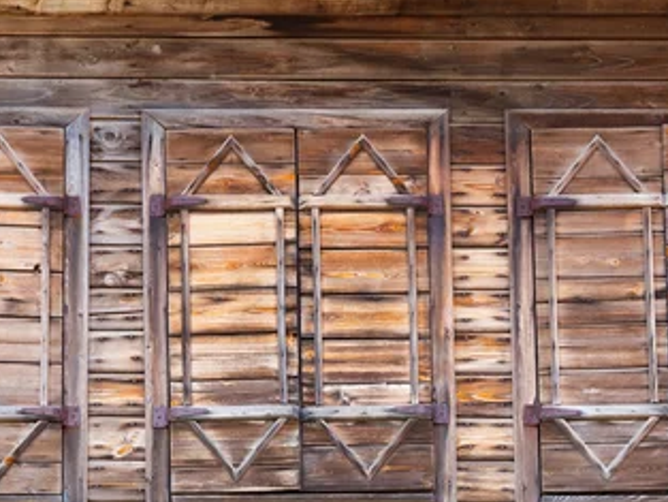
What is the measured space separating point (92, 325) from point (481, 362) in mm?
1749

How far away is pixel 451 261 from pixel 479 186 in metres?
0.38

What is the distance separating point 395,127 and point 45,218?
1.63m

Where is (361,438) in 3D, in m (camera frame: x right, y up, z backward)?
(0.12, -0.83, -6.35)

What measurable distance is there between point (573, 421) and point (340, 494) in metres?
1.08

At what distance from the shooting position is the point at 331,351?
21.0 feet

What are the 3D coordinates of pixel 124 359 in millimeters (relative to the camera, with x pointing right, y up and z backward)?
(-933, -485, -6407)

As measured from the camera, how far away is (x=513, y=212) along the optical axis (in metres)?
6.59

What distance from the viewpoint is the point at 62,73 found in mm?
6591

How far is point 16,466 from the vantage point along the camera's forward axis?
20.5 ft

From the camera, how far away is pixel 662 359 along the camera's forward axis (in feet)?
21.1

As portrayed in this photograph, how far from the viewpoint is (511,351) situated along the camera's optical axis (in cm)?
651

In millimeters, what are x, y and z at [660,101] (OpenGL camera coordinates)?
(1507, 689, -6722)

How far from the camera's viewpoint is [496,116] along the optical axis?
6682 millimetres

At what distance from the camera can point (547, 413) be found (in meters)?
6.38

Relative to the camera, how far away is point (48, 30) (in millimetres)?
6614

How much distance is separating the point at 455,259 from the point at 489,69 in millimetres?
906

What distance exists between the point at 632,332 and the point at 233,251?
5.96ft
